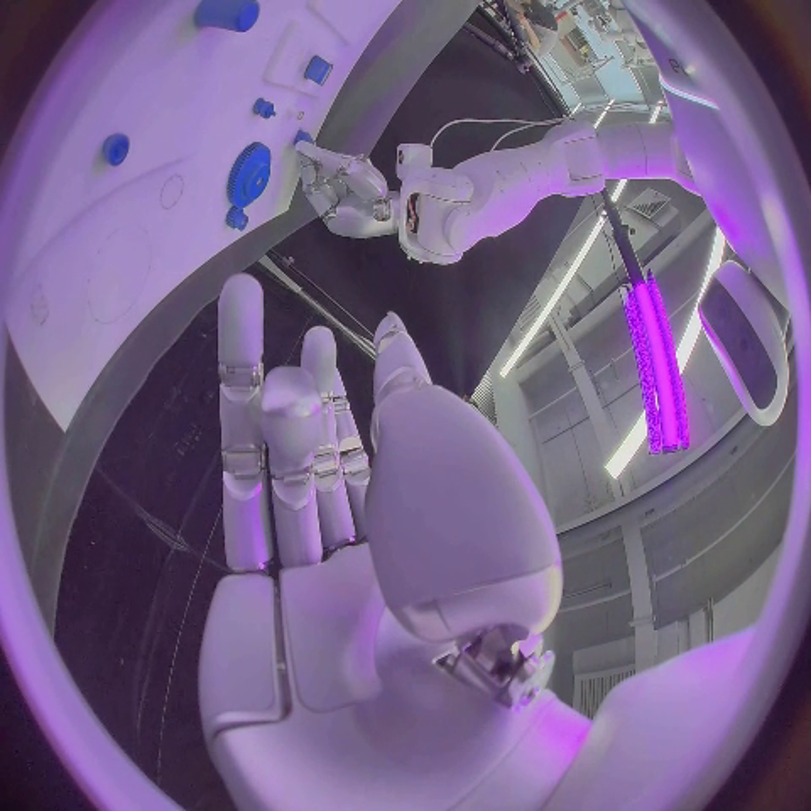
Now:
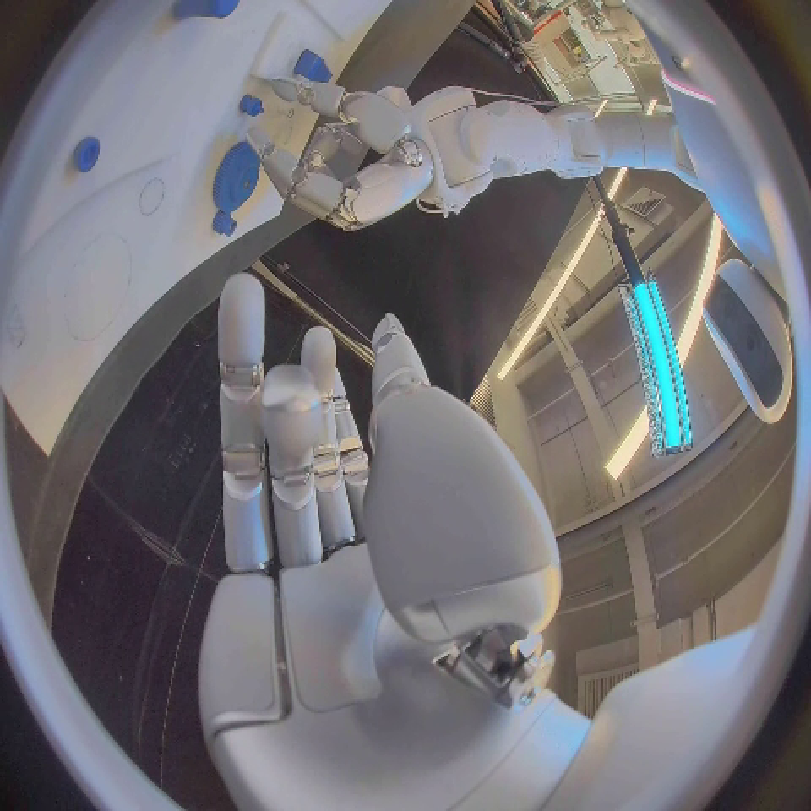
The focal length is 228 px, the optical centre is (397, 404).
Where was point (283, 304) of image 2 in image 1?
[287, 298]
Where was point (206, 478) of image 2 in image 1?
[212, 466]
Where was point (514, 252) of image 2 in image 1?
[517, 250]
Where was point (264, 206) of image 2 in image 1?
[274, 202]
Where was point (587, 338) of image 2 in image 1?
[589, 338]
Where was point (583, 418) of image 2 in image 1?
[585, 417]
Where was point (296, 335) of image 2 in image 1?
[300, 329]
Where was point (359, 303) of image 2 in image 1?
[362, 297]
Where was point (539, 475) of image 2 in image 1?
[540, 473]
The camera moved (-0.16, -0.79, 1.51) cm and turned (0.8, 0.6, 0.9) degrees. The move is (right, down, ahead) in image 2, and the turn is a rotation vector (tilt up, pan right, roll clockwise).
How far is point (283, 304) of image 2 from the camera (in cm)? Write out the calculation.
In image 1: (287, 298)
Lens distortion: too large to triangulate
Depth by eye: about 78.1 cm
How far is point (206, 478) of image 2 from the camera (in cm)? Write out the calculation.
In image 1: (212, 466)
Lens distortion: too large to triangulate
Depth by eye: about 53.2 cm
